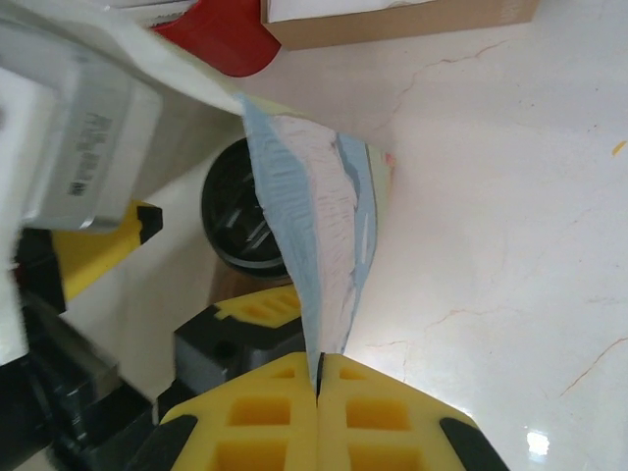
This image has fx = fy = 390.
Relative to the camera, the spot at pixel (181, 315) sits at a depth of 41.3 centimetres.
The camera sees the spot at pixel (547, 361) at a depth of 30.7 centimetres.
The distance from the camera to the spot at pixel (80, 310) is 46.0 centimetres.
